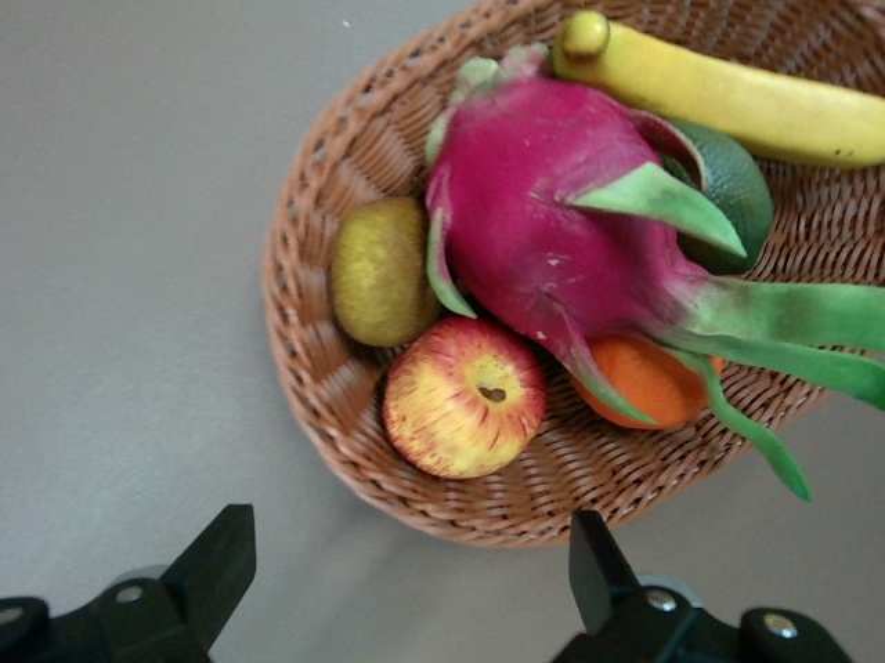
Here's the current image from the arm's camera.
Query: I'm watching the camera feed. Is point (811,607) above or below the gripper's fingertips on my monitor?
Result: below
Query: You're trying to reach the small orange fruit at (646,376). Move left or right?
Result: right
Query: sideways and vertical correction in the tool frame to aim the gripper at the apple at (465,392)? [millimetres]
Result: 18 to the right / 34 up
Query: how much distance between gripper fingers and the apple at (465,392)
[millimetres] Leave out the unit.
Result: 73
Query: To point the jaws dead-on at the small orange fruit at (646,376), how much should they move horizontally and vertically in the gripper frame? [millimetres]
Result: 100 to the right / 38 up
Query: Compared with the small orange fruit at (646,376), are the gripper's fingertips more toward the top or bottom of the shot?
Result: bottom
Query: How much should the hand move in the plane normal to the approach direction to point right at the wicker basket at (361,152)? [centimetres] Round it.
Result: 3 to the left / 14 up
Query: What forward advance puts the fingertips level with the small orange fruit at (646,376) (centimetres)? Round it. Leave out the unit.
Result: 8
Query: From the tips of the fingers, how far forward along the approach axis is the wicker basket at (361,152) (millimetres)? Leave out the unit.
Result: 89
